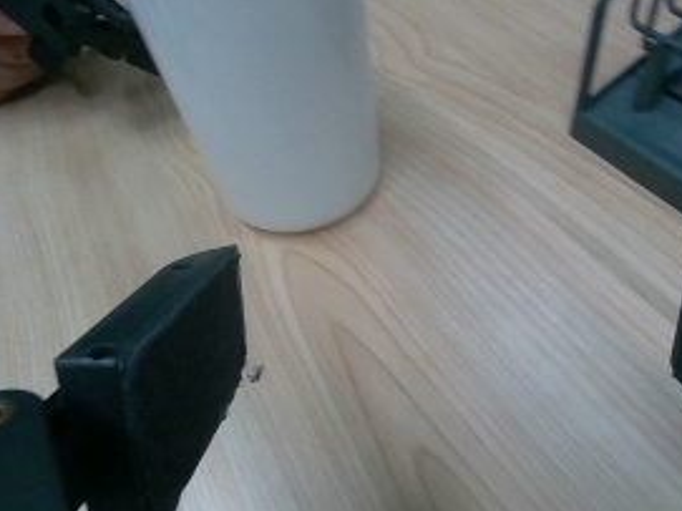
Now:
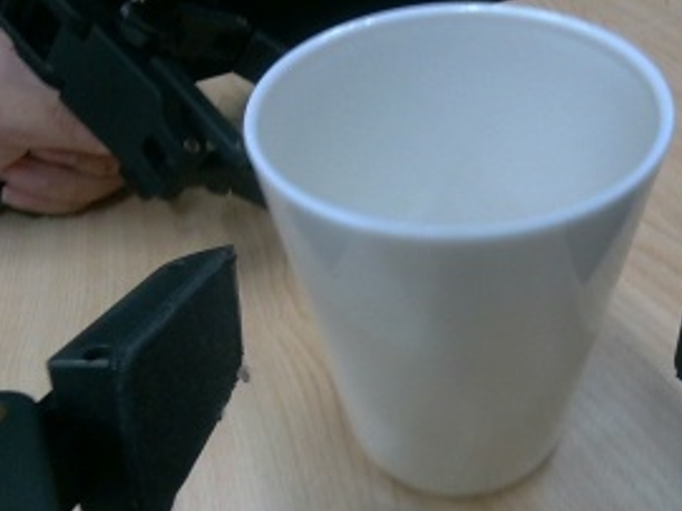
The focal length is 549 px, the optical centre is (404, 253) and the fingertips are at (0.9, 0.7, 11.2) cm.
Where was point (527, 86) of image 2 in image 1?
out of view
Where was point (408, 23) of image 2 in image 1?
out of view
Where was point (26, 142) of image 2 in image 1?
out of view
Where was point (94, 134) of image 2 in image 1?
[0, 11]
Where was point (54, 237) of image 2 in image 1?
out of view
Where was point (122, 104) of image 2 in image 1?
out of view
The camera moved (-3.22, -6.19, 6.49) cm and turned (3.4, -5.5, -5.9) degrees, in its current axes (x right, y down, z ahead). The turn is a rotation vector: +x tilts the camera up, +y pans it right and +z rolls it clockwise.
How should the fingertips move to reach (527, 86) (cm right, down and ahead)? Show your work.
Match in image 1: out of view, so can't triangulate
Estimated depth ≈ 12.2 cm
Right of the camera = (x − centre x) × depth / focal length = (527 − 404) × 12.2 / 549 = 2.7 cm
Down from the camera = (y − centre y) × depth / focal length = (86 − 253) × 12.2 / 549 = -3.7 cm
Offset = (right, down, depth) − fingertips = (2.7, -3.7, 12.2) − (0.9, 0.7, 11.2) = (1.8, -4.4, 1.0) cm
If I closed now, would that point be between the fingertips? no
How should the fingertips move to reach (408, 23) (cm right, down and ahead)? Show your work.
Match in image 1: out of view, so can't triangulate
Estimated depth ≈ 11.9 cm
Right of the camera = (x − centre x) × depth / focal length = (408 − 404) × 11.9 / 549 = 0.1 cm
Down from the camera = (y − centre y) × depth / focal length = (23 − 253) × 11.9 / 549 = -5.0 cm
Offset = (right, down, depth) − fingertips = (0.1, -5.0, 11.9) − (0.9, 0.7, 11.2) = (-0.8, -5.7, 0.7) cm
If I closed now, would that point be between the fingertips? no
